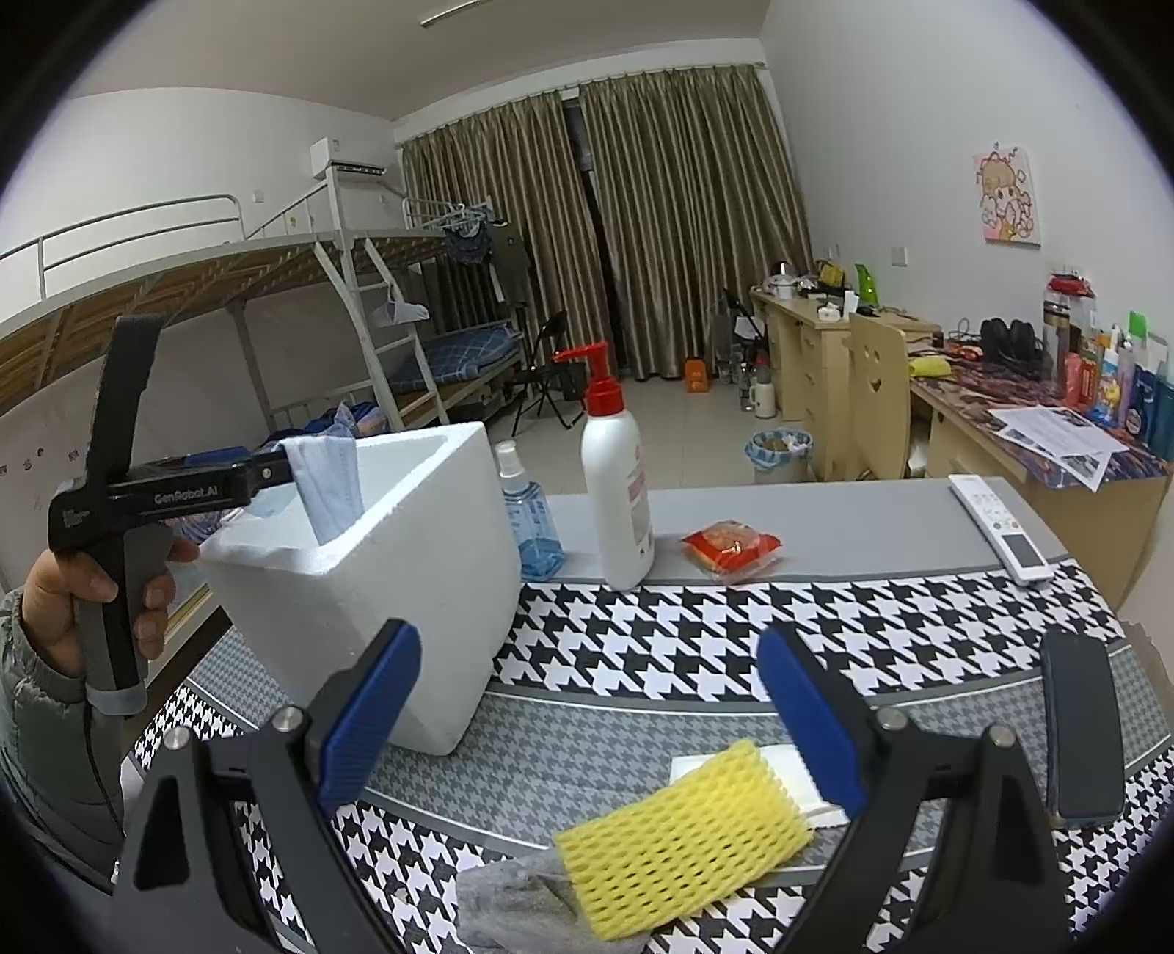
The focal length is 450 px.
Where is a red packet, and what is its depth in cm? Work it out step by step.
Position in the image: (731, 551)
Endpoints: (694, 562), (769, 533)
Size in pixels = √((769 − 694)² + (562 − 533)²) = 80 px
Actual size ≈ 6.9 cm
Distance = focal length × actual size ÷ size in pixels = 450 × 6.9 ÷ 80 = 38.8 cm
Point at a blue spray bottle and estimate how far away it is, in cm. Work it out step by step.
Position in the image: (533, 522)
Endpoints: (511, 438), (547, 580)
Size in pixels = √((547 − 511)² + (580 − 438)²) = 146 px
Actual size ≈ 13.3 cm
Distance = focal length × actual size ÷ size in pixels = 450 × 13.3 ÷ 146 = 41.0 cm
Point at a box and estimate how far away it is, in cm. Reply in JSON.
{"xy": [382, 588], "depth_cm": 20.4}
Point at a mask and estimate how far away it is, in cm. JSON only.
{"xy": [327, 485], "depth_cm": 21.6}
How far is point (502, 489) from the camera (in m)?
0.34
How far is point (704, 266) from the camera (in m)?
3.18
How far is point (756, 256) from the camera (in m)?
3.05
